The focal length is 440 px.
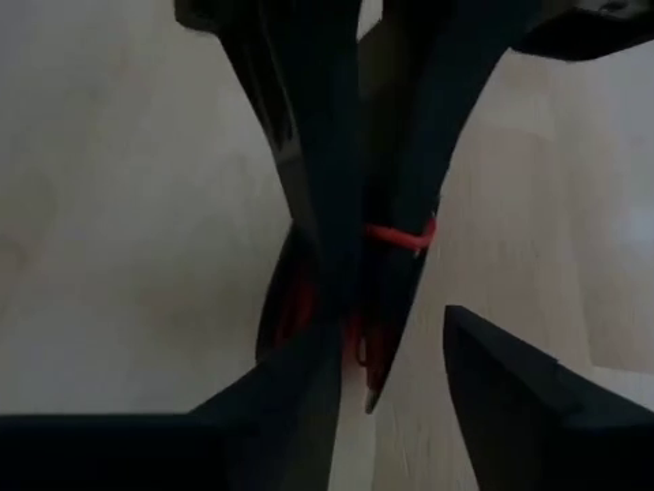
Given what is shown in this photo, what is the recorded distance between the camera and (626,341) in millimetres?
176

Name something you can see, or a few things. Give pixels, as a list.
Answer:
- red wire (398, 236)

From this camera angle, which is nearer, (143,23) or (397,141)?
(397,141)

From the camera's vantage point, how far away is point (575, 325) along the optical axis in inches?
6.96

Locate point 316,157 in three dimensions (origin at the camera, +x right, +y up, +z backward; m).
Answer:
(-0.002, 0.017, -0.087)

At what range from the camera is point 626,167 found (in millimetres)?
222

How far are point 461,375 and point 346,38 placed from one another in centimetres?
6.8

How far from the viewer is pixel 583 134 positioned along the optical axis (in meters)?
0.229

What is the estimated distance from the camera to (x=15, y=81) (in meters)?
0.197

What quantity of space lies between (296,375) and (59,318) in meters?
0.122

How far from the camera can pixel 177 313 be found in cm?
16.0

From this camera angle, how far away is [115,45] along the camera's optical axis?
0.702 feet

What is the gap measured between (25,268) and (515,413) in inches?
6.55

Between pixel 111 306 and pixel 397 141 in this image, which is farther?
pixel 111 306

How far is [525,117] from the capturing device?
0.748 feet

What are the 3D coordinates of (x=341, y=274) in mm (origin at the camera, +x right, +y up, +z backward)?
(3, -7, -101)

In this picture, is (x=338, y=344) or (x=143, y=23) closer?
(x=338, y=344)

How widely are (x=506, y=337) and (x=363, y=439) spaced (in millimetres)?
84
